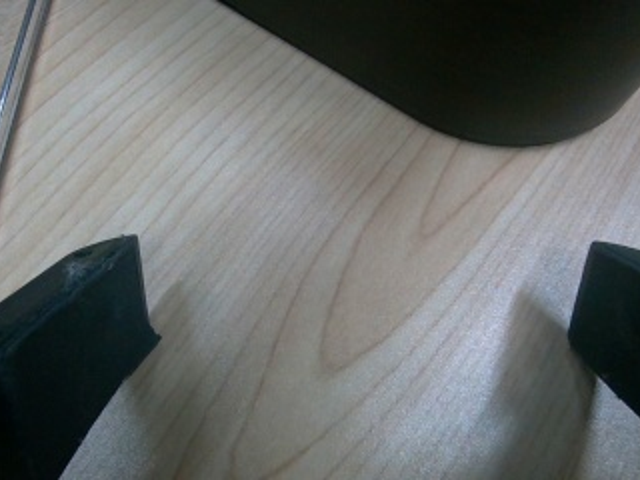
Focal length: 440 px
Looking at this photo, what's the depth of pixel (133, 49)?
Estimated at 131 millimetres.
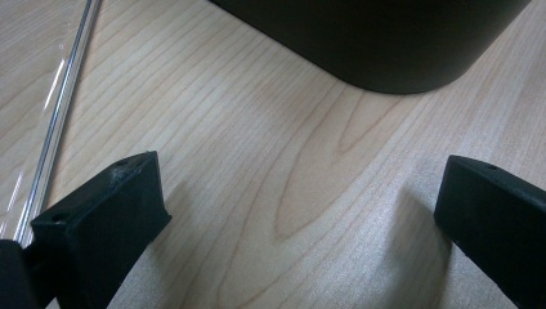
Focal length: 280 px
Looking at this photo, what's the depth of pixel (86, 61)?
Estimated at 124 millimetres.
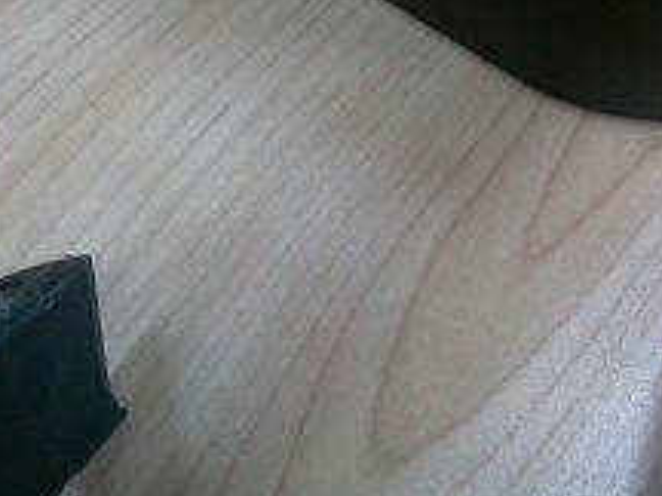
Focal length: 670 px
Looking at this photo, what's the depth of pixel (124, 4)?
Estimated at 131 millimetres.
